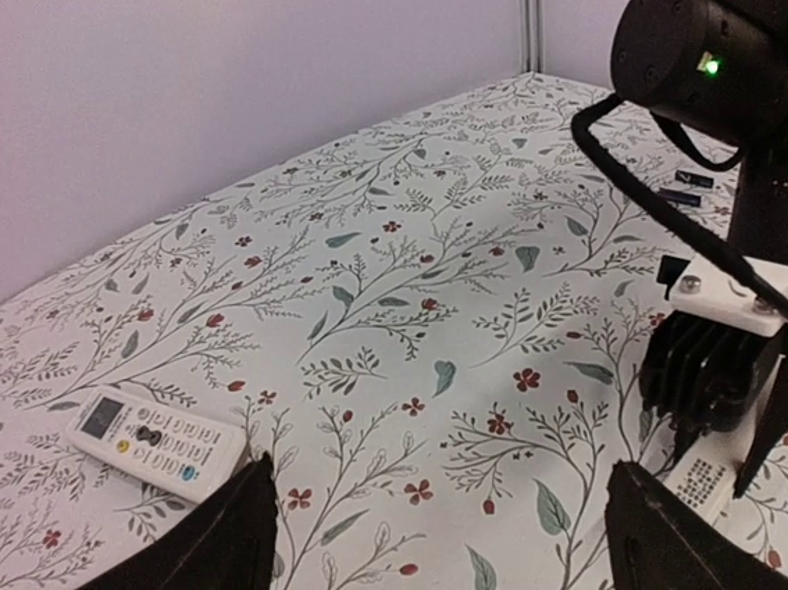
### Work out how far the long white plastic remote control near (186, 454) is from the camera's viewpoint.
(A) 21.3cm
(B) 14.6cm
A

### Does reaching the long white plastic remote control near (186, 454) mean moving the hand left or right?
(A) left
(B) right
A

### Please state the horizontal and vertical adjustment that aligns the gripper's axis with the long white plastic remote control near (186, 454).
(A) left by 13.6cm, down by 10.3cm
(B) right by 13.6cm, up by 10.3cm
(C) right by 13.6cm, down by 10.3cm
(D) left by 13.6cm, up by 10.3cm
A

